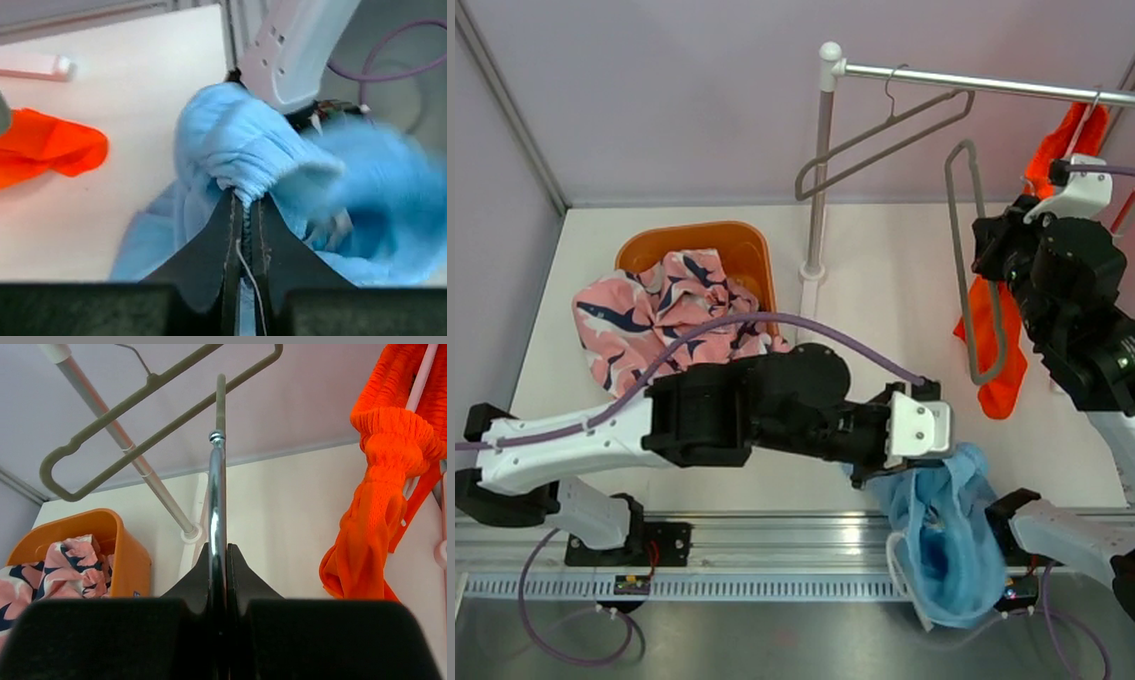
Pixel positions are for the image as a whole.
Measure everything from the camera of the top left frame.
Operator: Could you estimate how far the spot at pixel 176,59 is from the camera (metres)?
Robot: around 0.628 metres
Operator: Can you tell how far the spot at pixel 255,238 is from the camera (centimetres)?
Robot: around 10.3 centimetres
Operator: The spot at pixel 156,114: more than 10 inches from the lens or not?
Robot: yes
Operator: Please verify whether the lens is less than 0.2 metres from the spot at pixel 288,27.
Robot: no
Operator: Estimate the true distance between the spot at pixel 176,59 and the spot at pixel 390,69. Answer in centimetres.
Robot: around 27.6 centimetres
